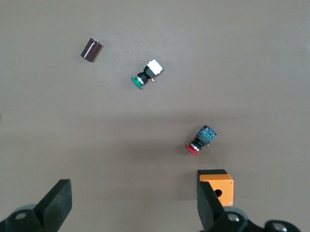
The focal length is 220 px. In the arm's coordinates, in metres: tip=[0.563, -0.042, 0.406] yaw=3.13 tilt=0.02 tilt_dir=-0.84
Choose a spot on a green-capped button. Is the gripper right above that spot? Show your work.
Green-capped button: at (146, 75)
Spot straight below the gripper: (147, 114)
Error right in the picture ~ -0.001 m
Error up in the picture ~ 0.102 m
Picture right, in the arm's axes = (cos(yaw), sin(yaw)) = (cos(3.13), sin(3.13)) = (-1.000, 0.012)
Picture up, in the arm's axes = (-sin(yaw), cos(yaw)) = (-0.012, -1.000)
Move = error right * picture right + error up * picture up = -0.001 * (-1.000, 0.012) + 0.102 * (-0.012, -1.000) = (0.000, -0.102) m
Target = tip + move = (0.563, -0.042) + (0.000, -0.102) = (0.563, -0.144) m
Distance to move = sqrt(0.000**2 + (-0.102)**2) = 0.102 m
Lined up (within 0.02 m)? 0.102 >= 0.02, so no
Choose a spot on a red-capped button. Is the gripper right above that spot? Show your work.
Red-capped button: at (200, 140)
Spot straight below the gripper: (147, 114)
Error right in the picture ~ 0.136 m
Error up in the picture ~ -0.063 m
Picture right, in the arm's axes = (cos(yaw), sin(yaw)) = (cos(3.13), sin(3.13)) = (-1.000, 0.012)
Picture up, in the arm's axes = (-sin(yaw), cos(yaw)) = (-0.012, -1.000)
Move = error right * picture right + error up * picture up = 0.136 * (-1.000, 0.012) + (-0.063) * (-0.012, -1.000) = (-0.135, 0.065) m
Target = tip + move = (0.563, -0.042) + (-0.135, 0.065) = (0.428, 0.023) m
Distance to move = sqrt((-0.135)**2 + 0.065**2) = 0.150 m
Lined up (within 0.02 m)? 0.150 >= 0.02, so no
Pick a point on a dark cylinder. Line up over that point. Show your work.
Dark cylinder: at (89, 49)
Spot straight below the gripper: (147, 114)
Error right in the picture ~ -0.137 m
Error up in the picture ~ 0.167 m
Picture right, in the arm's axes = (cos(yaw), sin(yaw)) = (cos(3.13), sin(3.13)) = (-1.000, 0.012)
Picture up, in the arm's axes = (-sin(yaw), cos(yaw)) = (-0.012, -1.000)
Move = error right * picture right + error up * picture up = -0.137 * (-1.000, 0.012) + 0.167 * (-0.012, -1.000) = (0.135, -0.169) m
Target = tip + move = (0.563, -0.042) + (0.135, -0.169) = (0.698, -0.211) m
Distance to move = sqrt(0.135**2 + (-0.169)**2) = 0.216 m
Lined up before moving (within 0.02 m)? 0.216 >= 0.02, so no
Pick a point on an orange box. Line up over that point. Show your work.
Orange box: at (218, 187)
Spot straight below the gripper: (147, 114)
Error right in the picture ~ 0.175 m
Error up in the picture ~ -0.177 m
Picture right, in the arm's axes = (cos(yaw), sin(yaw)) = (cos(3.13), sin(3.13)) = (-1.000, 0.012)
Picture up, in the arm's axes = (-sin(yaw), cos(yaw)) = (-0.012, -1.000)
Move = error right * picture right + error up * picture up = 0.175 * (-1.000, 0.012) + (-0.177) * (-0.012, -1.000) = (-0.173, 0.179) m
Target = tip + move = (0.563, -0.042) + (-0.173, 0.179) = (0.390, 0.137) m
Distance to move = sqrt((-0.173)**2 + 0.179**2) = 0.249 m
Lined up before moving (within 0.02 m)? 0.249 >= 0.02, so no
